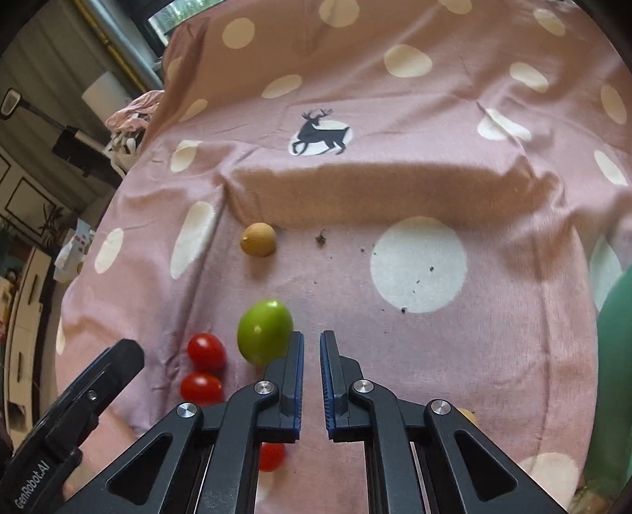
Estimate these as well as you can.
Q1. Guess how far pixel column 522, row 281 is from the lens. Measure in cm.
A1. Seen from the camera, pixel column 522, row 281 lies at a depth of 12.7 cm.

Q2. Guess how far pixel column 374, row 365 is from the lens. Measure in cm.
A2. Seen from the camera, pixel column 374, row 365 lies at a depth of 13.8 cm.

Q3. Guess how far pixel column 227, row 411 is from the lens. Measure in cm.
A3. Seen from the camera, pixel column 227, row 411 lies at a depth of 6.2 cm.

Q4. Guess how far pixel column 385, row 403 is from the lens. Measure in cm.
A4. Seen from the camera, pixel column 385, row 403 lies at a depth of 6.7 cm.

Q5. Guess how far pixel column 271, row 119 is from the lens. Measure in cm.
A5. Seen from the camera, pixel column 271, row 119 lies at a depth of 29.4 cm.

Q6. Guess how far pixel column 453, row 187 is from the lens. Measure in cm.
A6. Seen from the camera, pixel column 453, row 187 lies at a depth of 15.8 cm.

